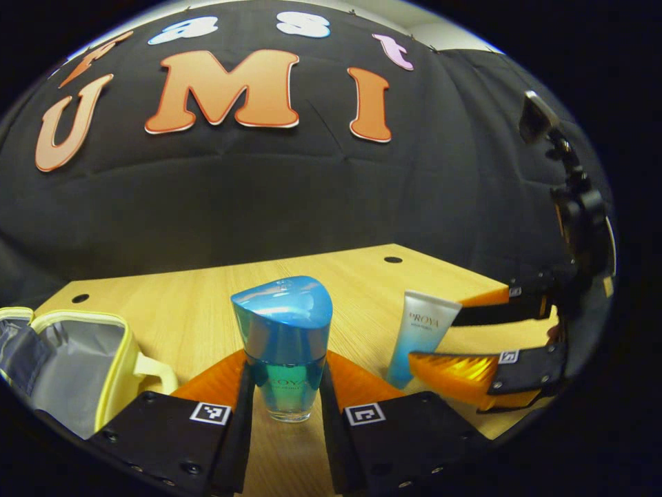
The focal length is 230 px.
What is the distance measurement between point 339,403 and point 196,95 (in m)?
0.63

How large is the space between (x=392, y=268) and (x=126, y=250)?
72.4cm

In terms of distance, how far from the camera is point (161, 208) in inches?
16.11

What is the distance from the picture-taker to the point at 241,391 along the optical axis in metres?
0.08

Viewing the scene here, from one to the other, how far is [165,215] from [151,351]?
14.77 inches

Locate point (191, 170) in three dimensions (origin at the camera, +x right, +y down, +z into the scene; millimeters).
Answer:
(-316, -213, 411)

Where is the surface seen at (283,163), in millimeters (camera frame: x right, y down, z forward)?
(-112, -242, 508)

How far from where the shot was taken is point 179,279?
45.3cm

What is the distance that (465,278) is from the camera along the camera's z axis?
1.694ft

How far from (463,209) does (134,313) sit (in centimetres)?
117.2

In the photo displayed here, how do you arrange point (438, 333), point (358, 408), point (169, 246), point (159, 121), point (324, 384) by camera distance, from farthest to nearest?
point (169, 246), point (159, 121), point (438, 333), point (324, 384), point (358, 408)

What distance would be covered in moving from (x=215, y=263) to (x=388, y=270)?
1.523ft

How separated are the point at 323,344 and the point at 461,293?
0.46 metres

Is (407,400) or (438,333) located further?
(438,333)

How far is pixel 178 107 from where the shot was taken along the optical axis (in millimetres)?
319

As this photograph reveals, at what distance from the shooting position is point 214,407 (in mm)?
55

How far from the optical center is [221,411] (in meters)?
0.05

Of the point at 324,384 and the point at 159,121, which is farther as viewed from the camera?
the point at 159,121

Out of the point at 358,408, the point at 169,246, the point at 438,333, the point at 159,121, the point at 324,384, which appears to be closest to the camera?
the point at 358,408

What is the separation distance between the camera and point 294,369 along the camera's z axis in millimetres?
95

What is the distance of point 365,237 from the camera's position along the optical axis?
717mm

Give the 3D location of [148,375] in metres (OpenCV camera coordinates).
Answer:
(-0.208, 0.178, 0.152)

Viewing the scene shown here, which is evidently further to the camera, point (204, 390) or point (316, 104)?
point (316, 104)
